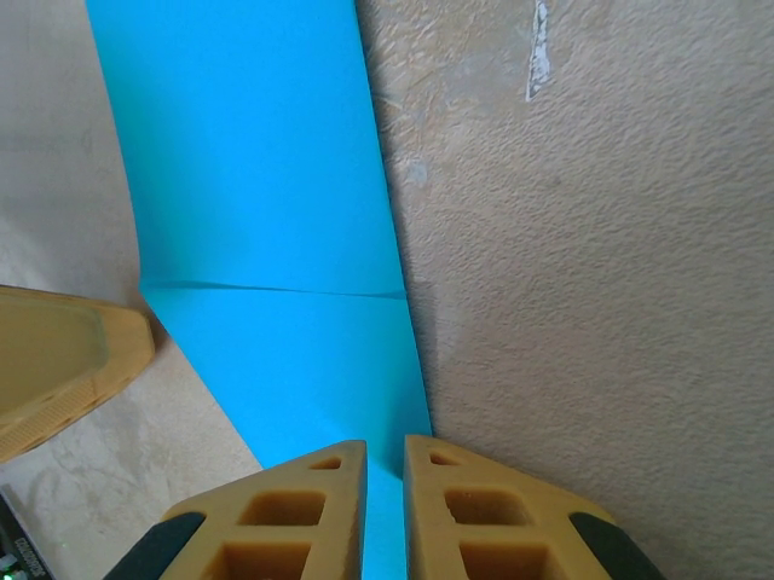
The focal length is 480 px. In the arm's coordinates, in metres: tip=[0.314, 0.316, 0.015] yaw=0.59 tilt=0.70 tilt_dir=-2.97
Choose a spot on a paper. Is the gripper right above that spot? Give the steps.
Paper: at (240, 99)
Going straight down, the gripper lands at: (396, 452)
Error right in the picture: about -0.039 m
Error up in the picture: about 0.071 m
Picture right, in the arm's axes = (cos(yaw), sin(yaw)) = (cos(0.59), sin(0.59)) = (0.831, 0.556)
Picture up, in the arm's axes = (-sin(yaw), cos(yaw)) = (-0.556, 0.831)
Move = error right * picture right + error up * picture up = -0.039 * (0.831, 0.556) + 0.071 * (-0.556, 0.831) = (-0.072, 0.037) m
New position = tip + move = (0.314, 0.316) + (-0.072, 0.037) = (0.242, 0.353) m
Length of the move = sqrt((-0.072)^2 + 0.037^2) = 0.081 m
Lined up (within 0.02 m)? 0.081 >= 0.02, so no
